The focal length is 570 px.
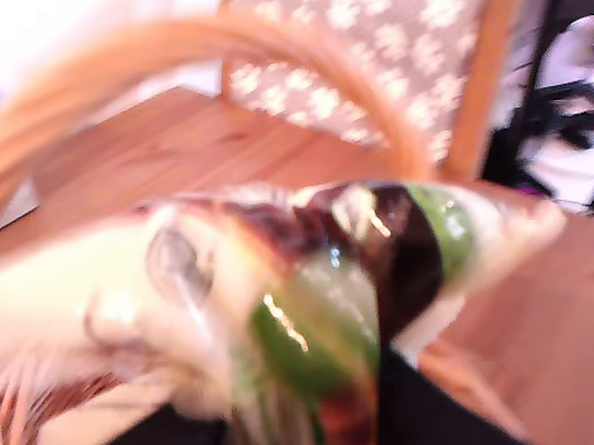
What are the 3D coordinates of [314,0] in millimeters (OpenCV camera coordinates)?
(18, -230, 596)

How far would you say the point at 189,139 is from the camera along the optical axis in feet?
2.04

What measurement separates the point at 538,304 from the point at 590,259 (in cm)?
7.3

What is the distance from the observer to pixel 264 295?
90 millimetres

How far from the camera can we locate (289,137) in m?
0.62

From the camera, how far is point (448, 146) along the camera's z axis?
0.56m

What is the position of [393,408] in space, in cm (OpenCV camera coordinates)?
(1.6, 3.2, 9.7)

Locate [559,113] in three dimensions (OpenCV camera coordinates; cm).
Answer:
(54.1, -22.6, 120.0)

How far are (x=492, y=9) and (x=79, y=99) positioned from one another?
456 mm

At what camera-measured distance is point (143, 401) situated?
9.1cm

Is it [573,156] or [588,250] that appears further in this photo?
[573,156]

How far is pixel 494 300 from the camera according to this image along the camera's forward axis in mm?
419

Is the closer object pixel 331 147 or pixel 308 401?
pixel 308 401

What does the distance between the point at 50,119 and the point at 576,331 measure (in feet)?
1.24

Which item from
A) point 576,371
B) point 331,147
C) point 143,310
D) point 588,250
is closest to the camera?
point 143,310

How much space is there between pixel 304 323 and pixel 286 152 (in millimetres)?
513

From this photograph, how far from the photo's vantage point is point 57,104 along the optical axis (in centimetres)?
11.9

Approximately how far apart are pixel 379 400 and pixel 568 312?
35.4 centimetres

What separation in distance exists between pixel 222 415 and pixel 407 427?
0.03m

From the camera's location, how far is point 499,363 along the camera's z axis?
0.37 meters

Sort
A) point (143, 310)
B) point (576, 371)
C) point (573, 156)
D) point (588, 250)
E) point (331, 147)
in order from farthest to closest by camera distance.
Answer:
point (573, 156) > point (331, 147) > point (588, 250) > point (576, 371) > point (143, 310)

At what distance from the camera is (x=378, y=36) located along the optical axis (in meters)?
0.56
